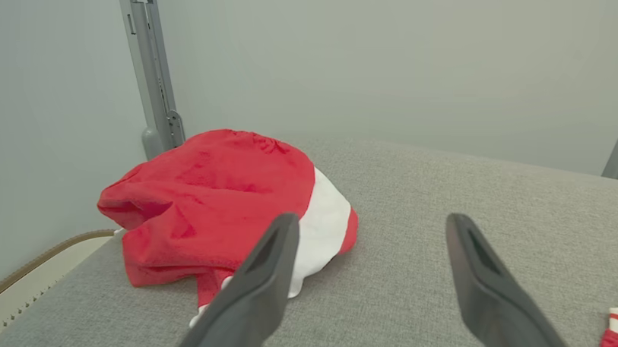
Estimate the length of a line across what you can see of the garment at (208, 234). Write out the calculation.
True size ≈ 18.2 cm
Edge pixels: (128, 276), (323, 174)
Size in pixels = √((323 − 128)² + (276 − 174)²) = 220 px
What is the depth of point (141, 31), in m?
0.699
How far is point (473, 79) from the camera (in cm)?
69.8
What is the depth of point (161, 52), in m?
0.788
